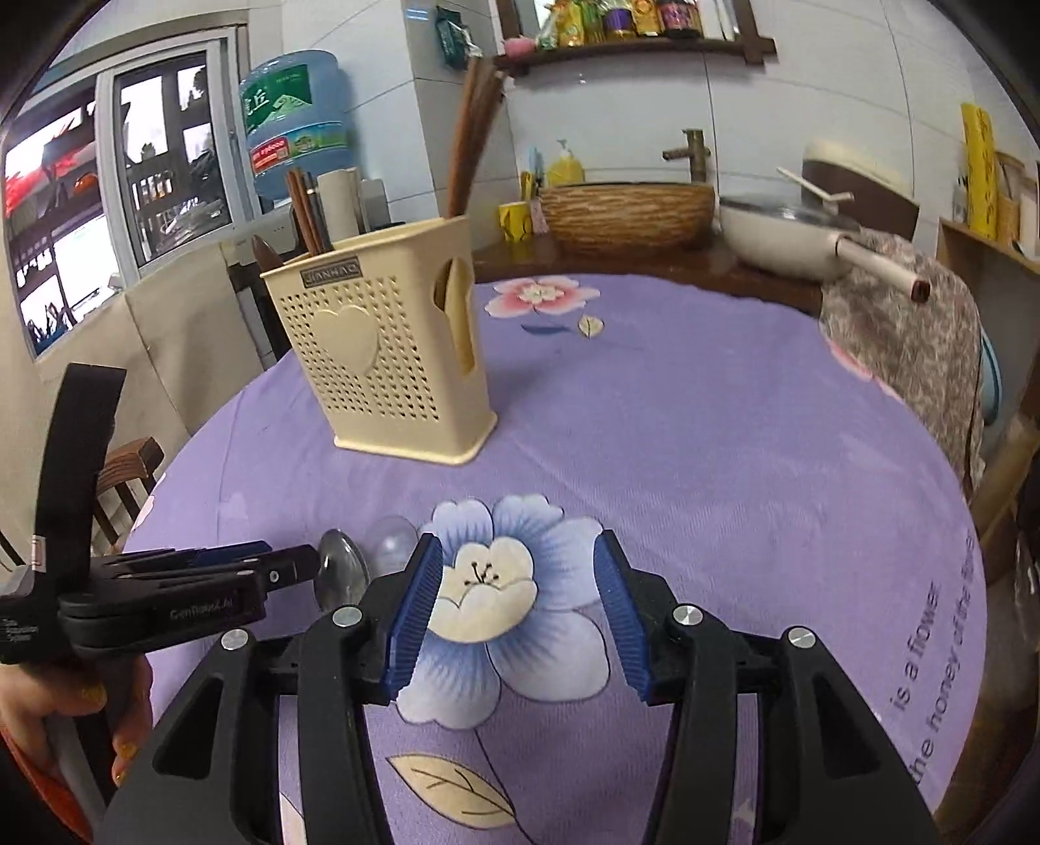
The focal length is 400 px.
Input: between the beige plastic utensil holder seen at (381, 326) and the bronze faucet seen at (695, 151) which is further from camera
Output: bronze faucet
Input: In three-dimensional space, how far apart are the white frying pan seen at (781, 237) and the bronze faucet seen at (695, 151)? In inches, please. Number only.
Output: 17.3
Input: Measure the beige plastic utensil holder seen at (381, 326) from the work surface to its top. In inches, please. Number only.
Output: 6.0
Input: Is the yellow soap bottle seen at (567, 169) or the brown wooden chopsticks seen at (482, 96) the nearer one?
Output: brown wooden chopsticks
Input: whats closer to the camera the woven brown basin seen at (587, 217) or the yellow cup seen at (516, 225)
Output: woven brown basin
